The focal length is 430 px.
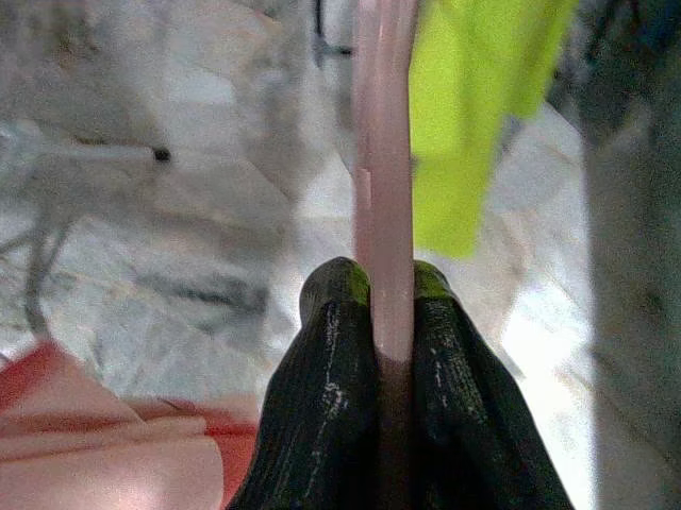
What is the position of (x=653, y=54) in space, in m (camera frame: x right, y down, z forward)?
(0.643, -0.396, 0.879)

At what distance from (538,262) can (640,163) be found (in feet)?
0.984

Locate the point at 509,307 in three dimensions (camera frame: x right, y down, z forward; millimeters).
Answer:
(294, 101, 743)

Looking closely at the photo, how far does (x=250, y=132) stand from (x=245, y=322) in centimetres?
39.3

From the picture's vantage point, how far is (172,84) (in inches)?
37.19

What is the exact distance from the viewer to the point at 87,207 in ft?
2.776

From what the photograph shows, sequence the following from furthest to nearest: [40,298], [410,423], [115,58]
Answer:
[115,58] > [40,298] > [410,423]

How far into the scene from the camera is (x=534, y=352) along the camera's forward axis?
71.6 cm

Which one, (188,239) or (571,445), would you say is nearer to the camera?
(571,445)

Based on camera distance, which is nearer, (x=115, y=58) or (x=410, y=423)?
(x=410, y=423)

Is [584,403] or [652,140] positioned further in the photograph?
[652,140]

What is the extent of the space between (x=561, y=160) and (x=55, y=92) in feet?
3.533

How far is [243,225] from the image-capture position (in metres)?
0.818

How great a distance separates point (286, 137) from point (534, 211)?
50.3cm

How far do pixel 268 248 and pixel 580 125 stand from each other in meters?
0.660

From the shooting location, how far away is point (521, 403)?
0.060 meters

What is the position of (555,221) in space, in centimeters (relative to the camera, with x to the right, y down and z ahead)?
(40.5, -5.1, 80.2)

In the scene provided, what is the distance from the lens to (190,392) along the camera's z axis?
706 mm

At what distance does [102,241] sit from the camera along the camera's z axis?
0.821 m

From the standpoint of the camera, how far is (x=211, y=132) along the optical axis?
89.3cm

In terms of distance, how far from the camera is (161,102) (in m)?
0.929

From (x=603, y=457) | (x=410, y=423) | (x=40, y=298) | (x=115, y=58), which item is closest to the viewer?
(x=410, y=423)

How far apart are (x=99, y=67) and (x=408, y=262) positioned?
1.135 meters
